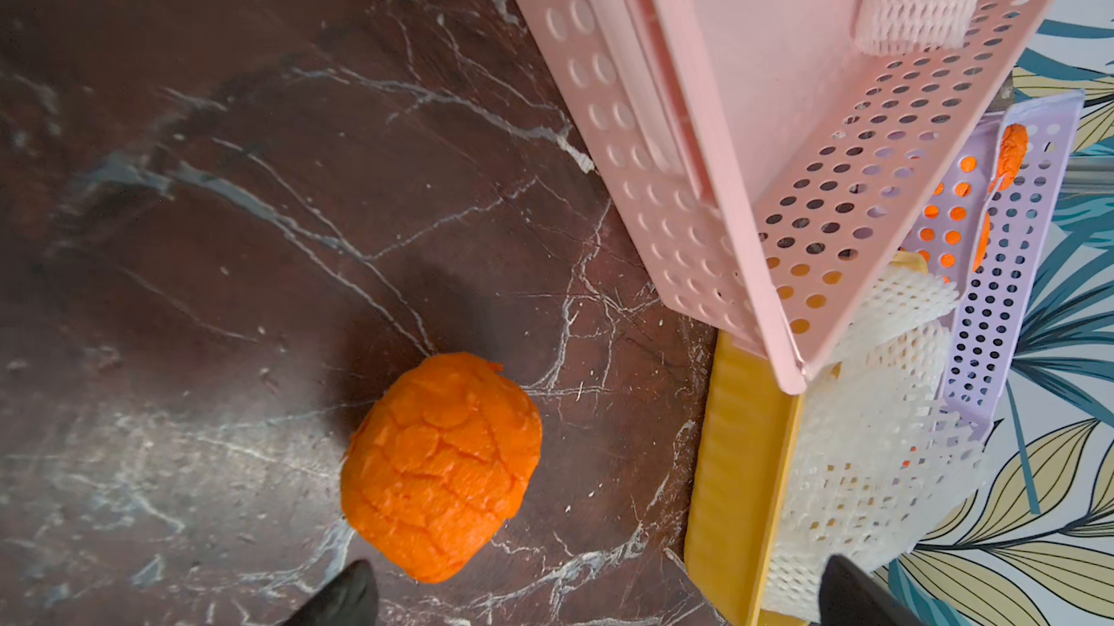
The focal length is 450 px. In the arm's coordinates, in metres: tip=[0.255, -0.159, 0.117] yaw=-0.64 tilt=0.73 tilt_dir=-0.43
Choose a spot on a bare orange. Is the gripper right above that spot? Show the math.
Bare orange: pixel (443, 464)
Where the gripper would land: (492, 469)
Gap right in the image ~ -0.012 m
Gap up in the image ~ 0.004 m
Image right, in the arm's axes = (cos(yaw), sin(yaw)) = (cos(-0.64), sin(-0.64)) = (0.802, -0.597)
Image up, in the arm's axes = (-sin(yaw), cos(yaw)) = (0.597, 0.802)
Move = gap right * image right + gap up * image up = -0.012 * (0.802, -0.597) + 0.004 * (0.597, 0.802) = (-0.007, 0.010) m
New position = tip + move = (0.255, -0.159) + (-0.007, 0.010) = (0.248, -0.149) m
Length of the move = sqrt((-0.007)**2 + 0.010**2) = 0.012 m
Lined up (within 0.02 m)? 0.012 < 0.02, so yes
